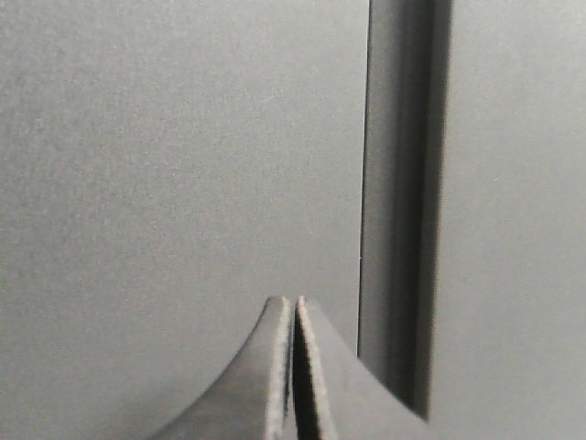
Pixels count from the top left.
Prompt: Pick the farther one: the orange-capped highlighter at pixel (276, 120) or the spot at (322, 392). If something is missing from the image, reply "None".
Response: None

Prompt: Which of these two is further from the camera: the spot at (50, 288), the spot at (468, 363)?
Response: The spot at (468, 363) lies farther out.

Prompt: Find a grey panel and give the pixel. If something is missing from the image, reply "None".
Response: (174, 156)

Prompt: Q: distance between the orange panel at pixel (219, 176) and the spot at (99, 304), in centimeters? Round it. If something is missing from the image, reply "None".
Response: None

